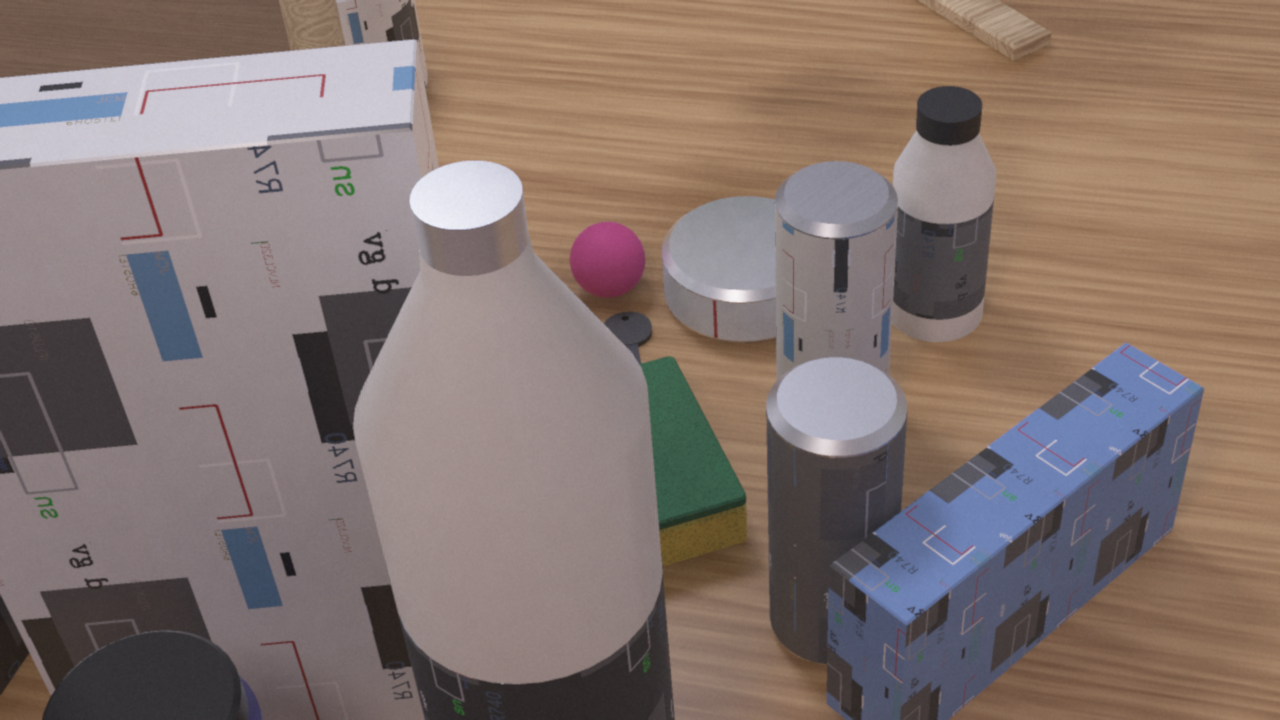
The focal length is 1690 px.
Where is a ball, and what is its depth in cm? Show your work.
Pixel: (607, 259)
Edges: (607, 222), (607, 297)
Span in pixels = 297 - 222 = 75 px
Actual span ≈ 3.9 cm
Depth = focal length · actual span / span in pixels = 1690 · 3.9 / 75 = 87.9 cm
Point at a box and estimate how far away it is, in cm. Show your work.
Pixel: (1009, 543)
Edges: (827, 688), (1199, 409)
Span in pixels = √((1199 - 827)² + (688 - 409)²) = 465 px
Actual span ≈ 19.2 cm
Depth = focal length · actual span / span in pixels = 1690 · 19.2 / 465 = 69.8 cm
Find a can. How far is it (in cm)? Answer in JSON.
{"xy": [724, 269], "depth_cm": 85.2}
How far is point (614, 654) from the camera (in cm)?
53.0
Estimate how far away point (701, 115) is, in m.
1.014
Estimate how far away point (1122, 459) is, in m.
0.673
